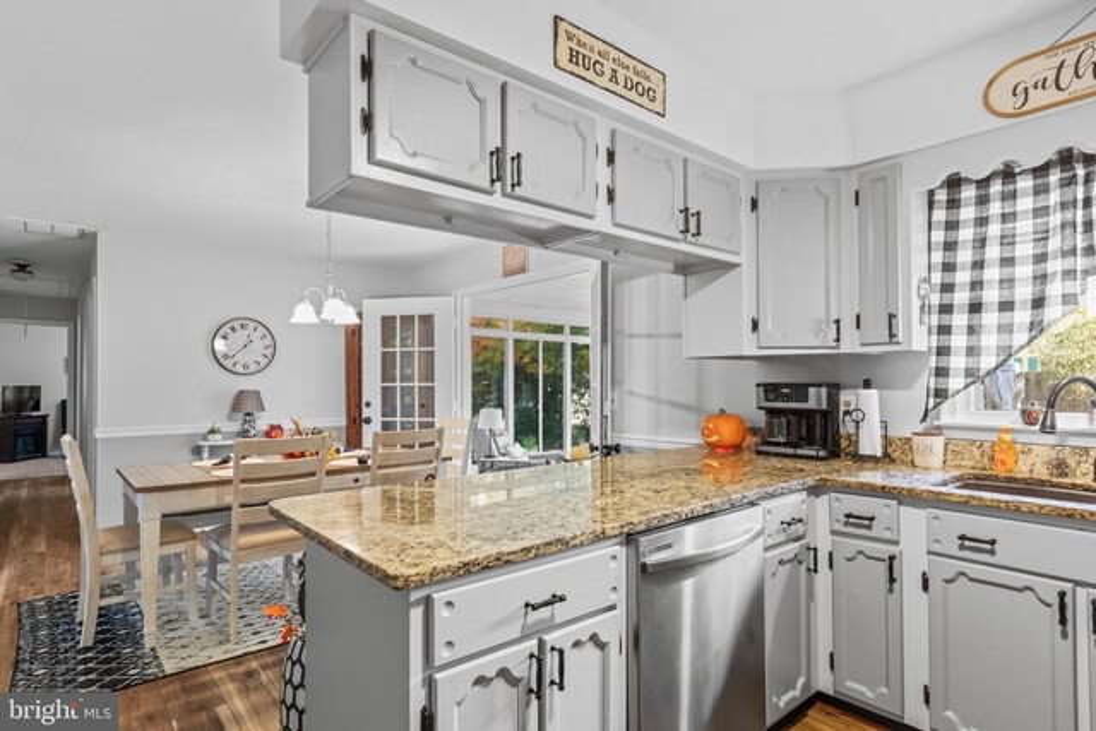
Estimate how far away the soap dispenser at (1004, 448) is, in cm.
230.1
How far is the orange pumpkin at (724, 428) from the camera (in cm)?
293.0
